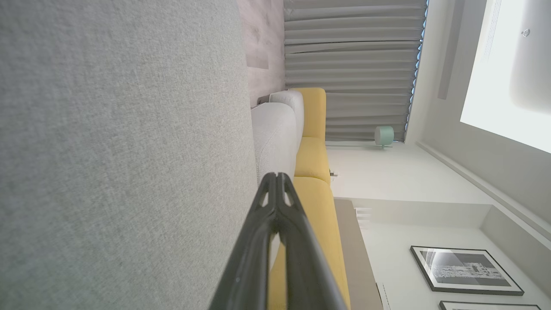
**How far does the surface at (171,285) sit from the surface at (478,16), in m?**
3.680

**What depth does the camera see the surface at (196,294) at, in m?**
0.203

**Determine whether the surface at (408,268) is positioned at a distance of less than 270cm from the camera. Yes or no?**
Yes.

